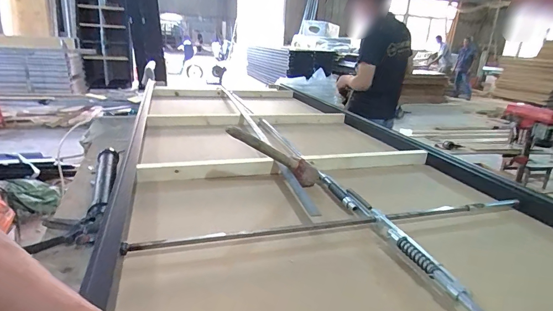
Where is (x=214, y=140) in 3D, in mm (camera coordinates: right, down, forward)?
(-233, -55, 1286)

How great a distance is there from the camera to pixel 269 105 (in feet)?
7.037

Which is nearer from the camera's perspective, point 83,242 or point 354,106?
point 83,242

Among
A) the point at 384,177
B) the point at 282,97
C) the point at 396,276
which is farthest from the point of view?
the point at 282,97

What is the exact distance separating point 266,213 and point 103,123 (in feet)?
3.738

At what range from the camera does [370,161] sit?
1.081m

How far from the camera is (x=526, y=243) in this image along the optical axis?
0.727 metres

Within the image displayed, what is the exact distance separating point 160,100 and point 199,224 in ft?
5.104

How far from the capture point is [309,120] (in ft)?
5.522

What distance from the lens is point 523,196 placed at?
2.788 ft

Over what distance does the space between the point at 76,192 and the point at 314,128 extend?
971 mm

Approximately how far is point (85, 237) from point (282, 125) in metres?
1.006

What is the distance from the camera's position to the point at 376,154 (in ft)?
3.578

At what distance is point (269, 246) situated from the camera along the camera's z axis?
0.644 metres

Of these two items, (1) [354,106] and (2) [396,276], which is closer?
(2) [396,276]

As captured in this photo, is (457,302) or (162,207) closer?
(457,302)

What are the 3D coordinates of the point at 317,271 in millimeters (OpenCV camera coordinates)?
(72, 203, 594)

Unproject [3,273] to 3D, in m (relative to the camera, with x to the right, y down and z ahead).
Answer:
(-0.223, 0.097, 0.278)

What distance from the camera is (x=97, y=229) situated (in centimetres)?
76.0

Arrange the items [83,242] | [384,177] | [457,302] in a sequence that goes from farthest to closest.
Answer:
[384,177] > [83,242] > [457,302]

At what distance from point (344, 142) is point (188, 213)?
2.745 ft

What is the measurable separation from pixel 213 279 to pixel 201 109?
1.675m

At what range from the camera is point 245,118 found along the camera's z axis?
147.0cm
